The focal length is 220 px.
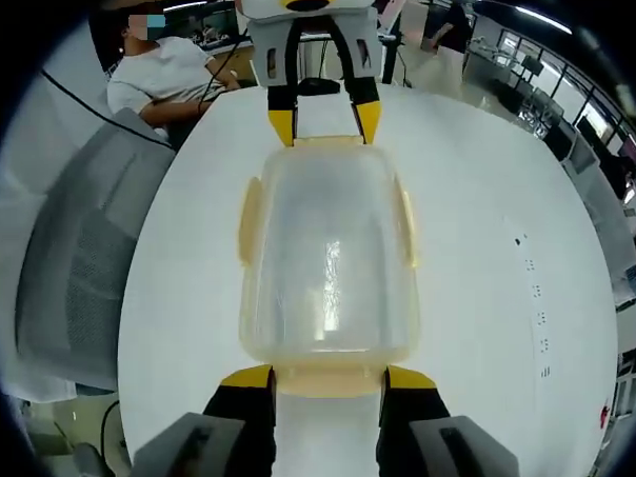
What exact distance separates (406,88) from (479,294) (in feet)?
1.833

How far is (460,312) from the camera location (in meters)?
0.201

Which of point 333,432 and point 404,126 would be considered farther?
point 404,126

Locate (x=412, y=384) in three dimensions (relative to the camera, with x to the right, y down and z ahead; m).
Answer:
(0.041, 0.063, 0.075)

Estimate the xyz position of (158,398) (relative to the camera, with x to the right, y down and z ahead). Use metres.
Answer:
(-0.190, 0.178, 0.155)

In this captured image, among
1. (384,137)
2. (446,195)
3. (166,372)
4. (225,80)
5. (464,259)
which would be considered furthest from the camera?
(225,80)

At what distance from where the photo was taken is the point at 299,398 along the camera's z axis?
16.7 centimetres

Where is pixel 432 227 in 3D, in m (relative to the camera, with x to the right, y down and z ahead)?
(0.144, -0.016, 0.254)

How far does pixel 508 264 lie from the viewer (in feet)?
0.741

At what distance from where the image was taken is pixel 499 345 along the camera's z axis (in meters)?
0.175

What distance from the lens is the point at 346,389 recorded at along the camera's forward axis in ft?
0.330

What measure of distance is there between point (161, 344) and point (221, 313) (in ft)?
0.307

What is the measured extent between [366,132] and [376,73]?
55mm

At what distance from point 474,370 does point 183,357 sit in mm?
323

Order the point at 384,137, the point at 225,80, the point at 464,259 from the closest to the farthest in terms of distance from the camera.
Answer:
the point at 464,259 → the point at 384,137 → the point at 225,80

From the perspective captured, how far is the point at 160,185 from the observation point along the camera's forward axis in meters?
0.315

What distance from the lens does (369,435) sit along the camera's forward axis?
14.5 cm

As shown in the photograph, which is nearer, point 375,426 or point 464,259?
point 375,426

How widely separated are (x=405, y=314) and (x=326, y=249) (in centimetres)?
10.3

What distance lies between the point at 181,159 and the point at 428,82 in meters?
3.319

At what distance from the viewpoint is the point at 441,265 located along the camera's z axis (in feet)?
0.752

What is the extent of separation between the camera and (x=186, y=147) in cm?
36.4
